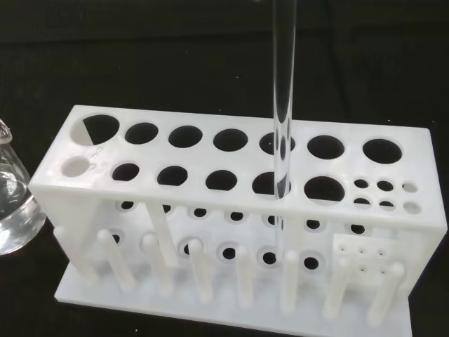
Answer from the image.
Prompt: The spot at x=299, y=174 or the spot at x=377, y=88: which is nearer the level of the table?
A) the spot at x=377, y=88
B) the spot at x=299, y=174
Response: A)

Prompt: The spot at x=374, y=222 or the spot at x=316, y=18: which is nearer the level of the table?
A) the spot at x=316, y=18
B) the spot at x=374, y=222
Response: A)

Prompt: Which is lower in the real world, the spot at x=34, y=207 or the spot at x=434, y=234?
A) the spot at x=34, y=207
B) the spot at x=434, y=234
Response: A)

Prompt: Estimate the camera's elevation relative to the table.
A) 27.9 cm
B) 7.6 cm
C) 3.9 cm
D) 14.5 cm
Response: A)

